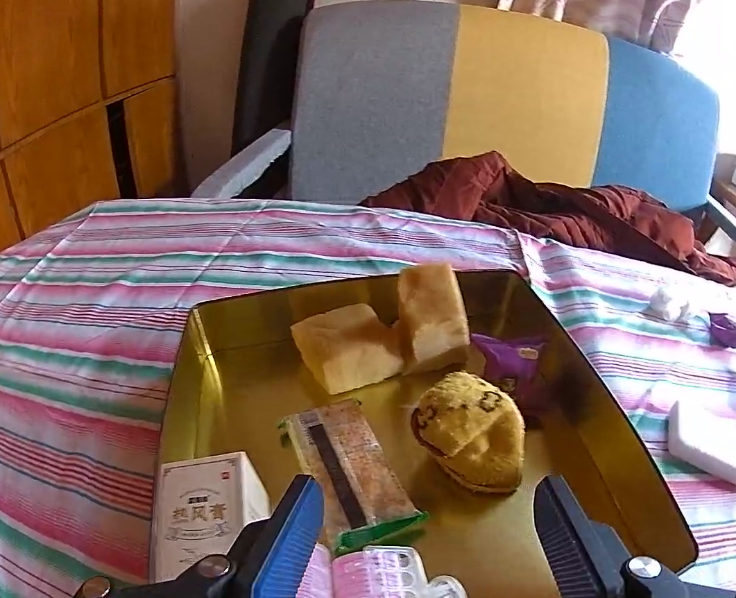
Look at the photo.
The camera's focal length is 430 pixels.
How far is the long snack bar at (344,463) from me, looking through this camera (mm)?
235
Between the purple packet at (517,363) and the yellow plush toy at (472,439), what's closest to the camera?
yellow plush toy
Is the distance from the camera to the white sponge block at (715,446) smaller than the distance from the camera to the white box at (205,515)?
no
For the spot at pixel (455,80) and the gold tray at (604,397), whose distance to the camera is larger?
spot at pixel (455,80)
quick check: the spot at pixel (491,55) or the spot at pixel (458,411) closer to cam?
spot at pixel (458,411)
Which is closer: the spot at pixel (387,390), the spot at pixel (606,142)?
spot at pixel (387,390)
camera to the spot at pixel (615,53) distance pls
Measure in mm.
820
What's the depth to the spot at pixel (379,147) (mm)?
1013
